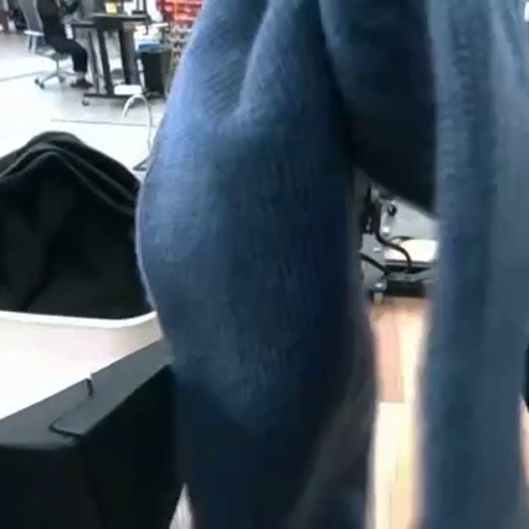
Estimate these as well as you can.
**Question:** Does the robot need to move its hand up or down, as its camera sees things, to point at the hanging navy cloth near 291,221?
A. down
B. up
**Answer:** B

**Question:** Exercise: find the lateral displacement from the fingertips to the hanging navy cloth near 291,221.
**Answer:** 1.5 cm to the left

